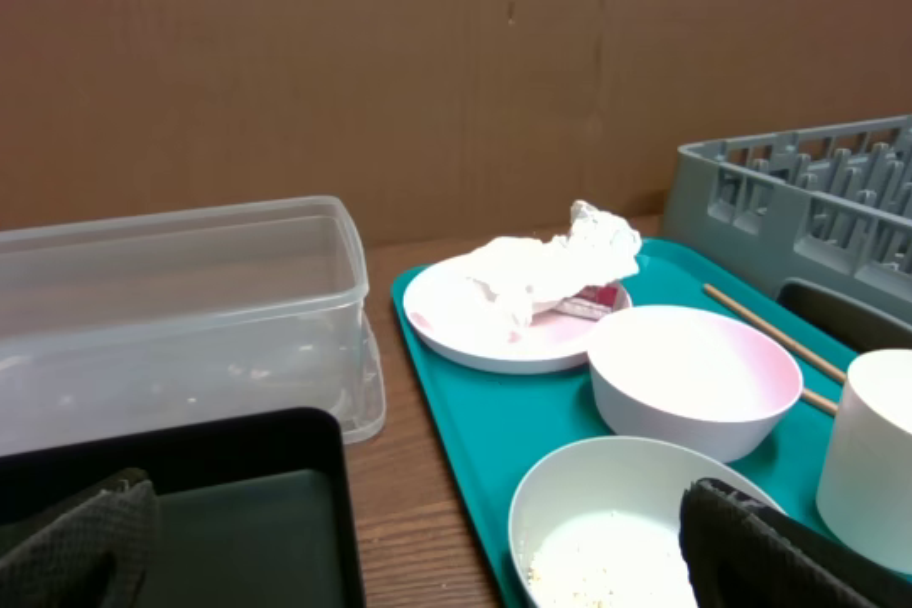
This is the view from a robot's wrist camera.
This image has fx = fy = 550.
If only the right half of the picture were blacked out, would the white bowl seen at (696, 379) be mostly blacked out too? yes
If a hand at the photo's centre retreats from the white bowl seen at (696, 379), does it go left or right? left
